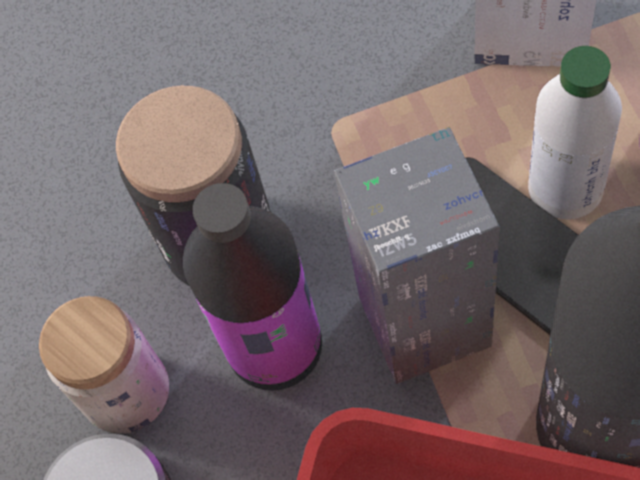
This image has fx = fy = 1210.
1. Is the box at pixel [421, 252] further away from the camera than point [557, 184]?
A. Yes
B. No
B
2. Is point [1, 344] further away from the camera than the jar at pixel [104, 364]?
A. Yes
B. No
A
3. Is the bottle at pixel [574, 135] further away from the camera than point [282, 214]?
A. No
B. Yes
A
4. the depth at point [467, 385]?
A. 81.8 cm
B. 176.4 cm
A
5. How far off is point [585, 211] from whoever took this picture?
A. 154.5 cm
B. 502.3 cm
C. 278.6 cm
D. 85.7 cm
D
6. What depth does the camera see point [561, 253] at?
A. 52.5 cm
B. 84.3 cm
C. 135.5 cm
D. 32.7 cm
B
